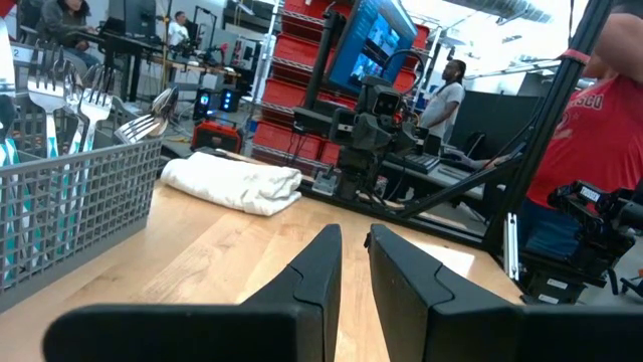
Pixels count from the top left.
The move that takes the tool tip to the fork at pixel (45, 86), in its own frame, is 0.300 m left, 0.036 m up and 0.251 m forward.
The basket at pixel (67, 217) lies to the gripper's left.
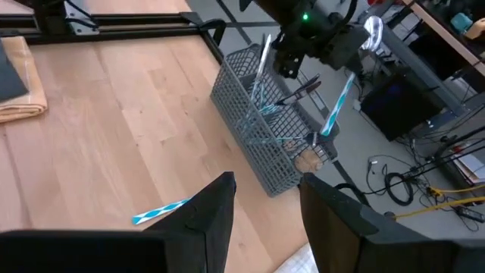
The move that takes the tool tip to the blue-and-white handle at pixel (139, 219), in its own frame, is 0.195 m left, 0.229 m down and 0.254 m forward.
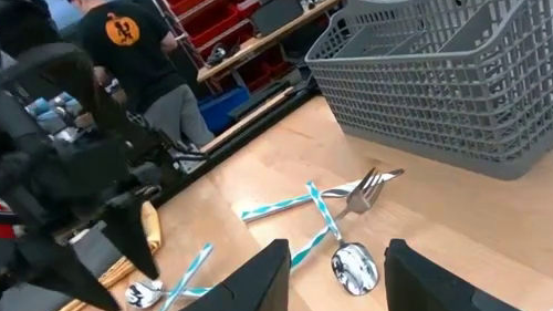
The move that takes the tool tip to the basket at pixel (432, 65), in its own frame, is 0.101 m right, 0.049 m up and 0.233 m forward.
